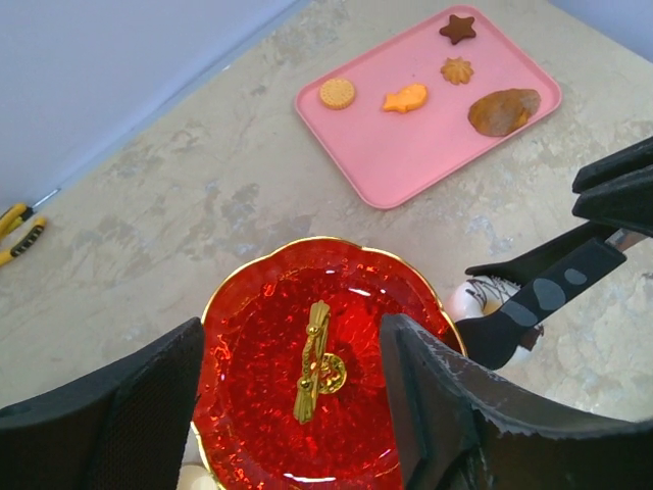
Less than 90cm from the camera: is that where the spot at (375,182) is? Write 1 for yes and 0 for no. 1
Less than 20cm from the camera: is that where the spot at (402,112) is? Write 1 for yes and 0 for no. 0
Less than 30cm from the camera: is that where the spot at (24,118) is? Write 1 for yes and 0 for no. 0
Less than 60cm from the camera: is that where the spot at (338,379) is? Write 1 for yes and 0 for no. 1
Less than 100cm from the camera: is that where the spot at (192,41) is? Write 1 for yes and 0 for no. 1
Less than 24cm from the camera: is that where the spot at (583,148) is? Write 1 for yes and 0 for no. 0
